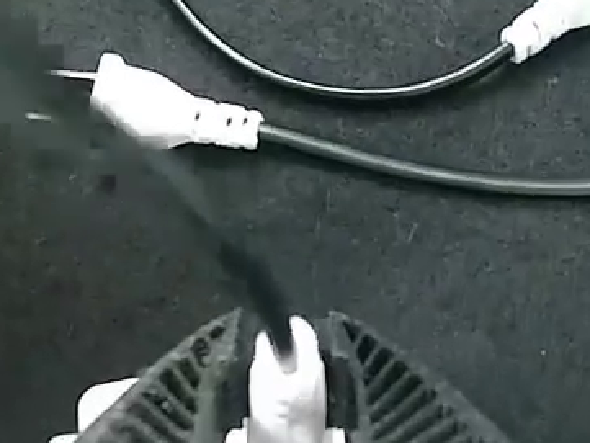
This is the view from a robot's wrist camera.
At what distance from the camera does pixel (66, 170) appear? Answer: 7.1in
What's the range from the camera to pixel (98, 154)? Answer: 7.2in
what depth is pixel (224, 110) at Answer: 6.9in
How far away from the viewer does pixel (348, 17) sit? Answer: 7.5in
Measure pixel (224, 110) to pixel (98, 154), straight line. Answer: 1.3in
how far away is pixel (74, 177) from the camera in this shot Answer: 7.1in
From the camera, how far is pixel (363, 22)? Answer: 7.5in
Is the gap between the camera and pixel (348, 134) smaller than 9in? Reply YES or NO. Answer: YES
